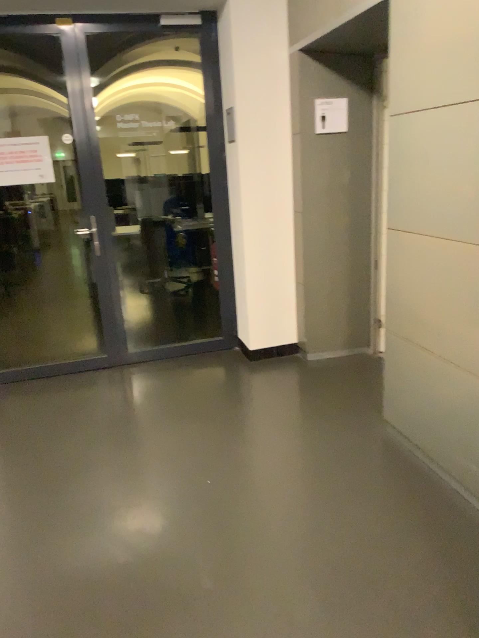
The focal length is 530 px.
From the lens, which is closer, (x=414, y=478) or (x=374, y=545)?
(x=374, y=545)

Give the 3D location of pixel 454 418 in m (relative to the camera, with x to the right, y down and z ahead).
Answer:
(0.89, 0.44, 2.19)

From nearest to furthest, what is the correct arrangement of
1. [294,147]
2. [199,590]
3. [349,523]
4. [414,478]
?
[199,590] < [349,523] < [414,478] < [294,147]

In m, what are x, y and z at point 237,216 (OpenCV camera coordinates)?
(-0.01, -0.67, 3.69)

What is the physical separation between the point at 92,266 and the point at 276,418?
1.81 metres

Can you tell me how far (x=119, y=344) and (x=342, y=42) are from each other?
8.37 ft

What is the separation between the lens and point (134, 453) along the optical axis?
9.02 feet

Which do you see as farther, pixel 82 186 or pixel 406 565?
pixel 82 186

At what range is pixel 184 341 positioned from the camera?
4.25 m

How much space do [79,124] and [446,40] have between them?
2.49 metres

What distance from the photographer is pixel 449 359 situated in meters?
2.18

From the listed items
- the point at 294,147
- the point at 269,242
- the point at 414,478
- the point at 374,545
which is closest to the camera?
the point at 374,545

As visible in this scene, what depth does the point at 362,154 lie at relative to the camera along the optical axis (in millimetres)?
3561

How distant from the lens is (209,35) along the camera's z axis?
145 inches

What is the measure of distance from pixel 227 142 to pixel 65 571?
2.84m

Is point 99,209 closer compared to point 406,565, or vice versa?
point 406,565

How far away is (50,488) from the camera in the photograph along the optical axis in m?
2.49

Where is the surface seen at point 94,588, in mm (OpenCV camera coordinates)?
(-511, 985, 1879)

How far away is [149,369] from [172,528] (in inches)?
72.9

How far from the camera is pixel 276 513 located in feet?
7.25

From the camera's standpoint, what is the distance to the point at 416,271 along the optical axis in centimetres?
233

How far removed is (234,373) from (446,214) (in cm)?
204

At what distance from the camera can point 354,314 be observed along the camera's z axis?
3910 mm
